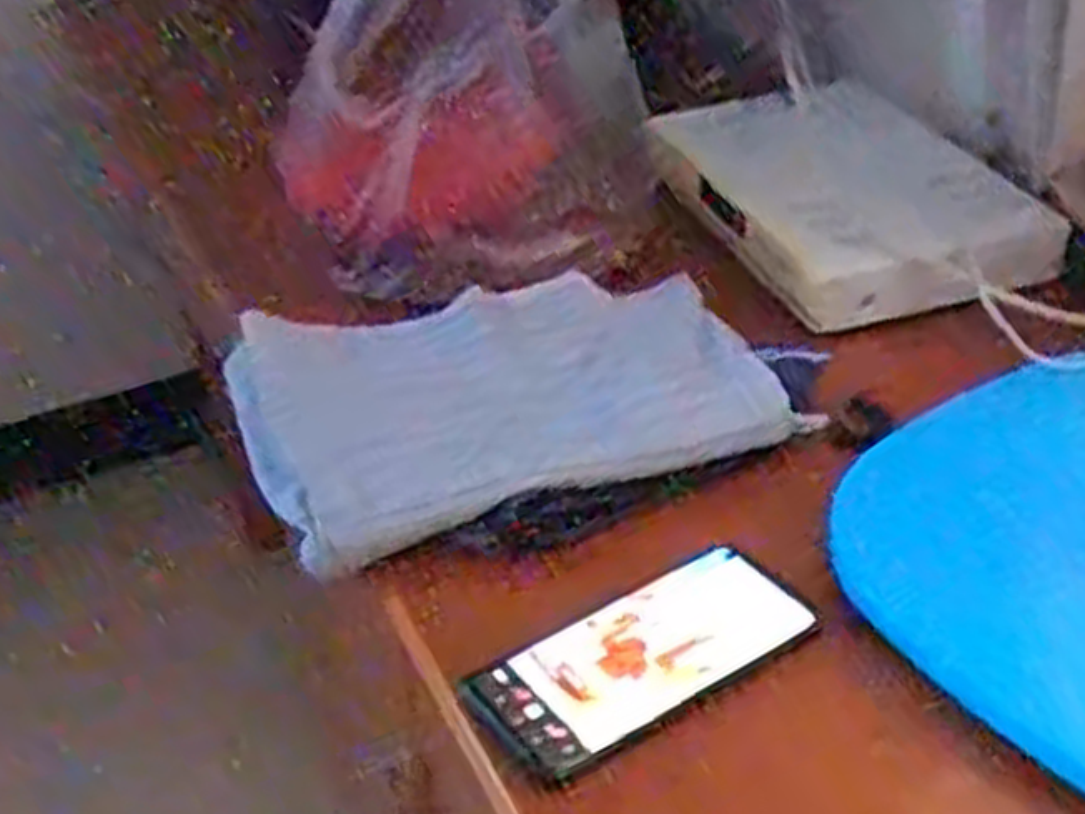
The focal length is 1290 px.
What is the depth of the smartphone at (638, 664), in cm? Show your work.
Edge pixels: (497, 741), (771, 574)
Actual size across the view ≈ 14.8 cm
Size in pixels = √((771 - 497)² + (741 - 574)²) = 321 px
Depth = focal length × actual size / size in pixels = 1290 × 14.8 / 321 = 59.5 cm
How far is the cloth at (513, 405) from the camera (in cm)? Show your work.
Edge pixels: (249, 474), (734, 329)
Actual size across the view ≈ 29.1 cm
Size in pixels = √((734 - 249)² + (474 - 329)²) = 506 px
Depth = focal length × actual size / size in pixels = 1290 × 29.1 / 506 = 74.2 cm
